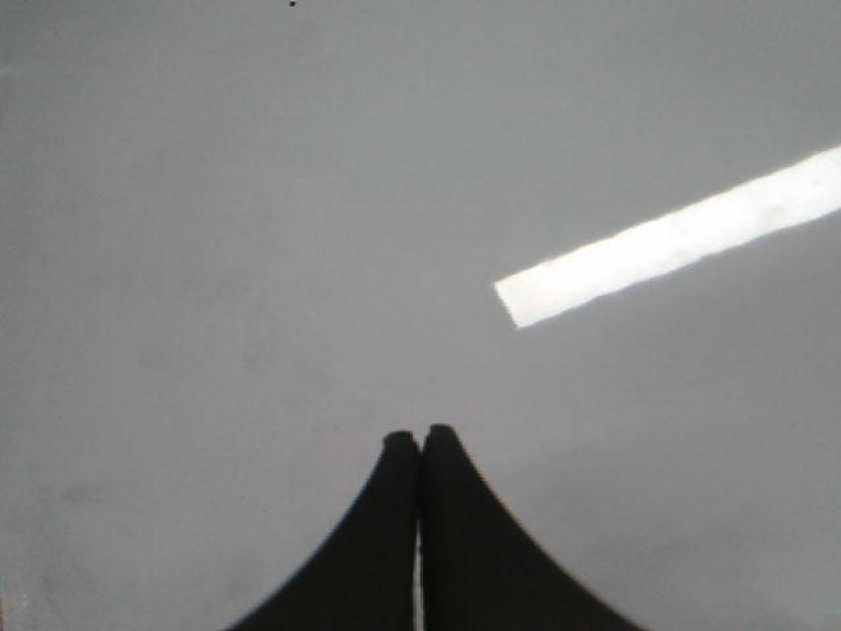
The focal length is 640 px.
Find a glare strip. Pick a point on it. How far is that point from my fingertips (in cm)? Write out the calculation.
Where the fingertips would meet: at (429, 476), depth ~ 11.7 cm
Glare strip: at (672, 237), depth ~ 26.5 cm
Forward = object depth - fingertip depth = 26.5 - 11.7 = 14.8 cm
Right of the fingertips ~ 10.0 cm
Down from the fingertips ~ -5.8 cm
Total distance = sqrt(forward**2 + right**2 + down**2) = sqrt(14.8**2 + 10.0**2 + (-5.8)**2) = 18.8 cm
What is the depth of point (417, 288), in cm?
30.7
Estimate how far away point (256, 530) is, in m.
0.295
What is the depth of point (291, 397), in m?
0.314
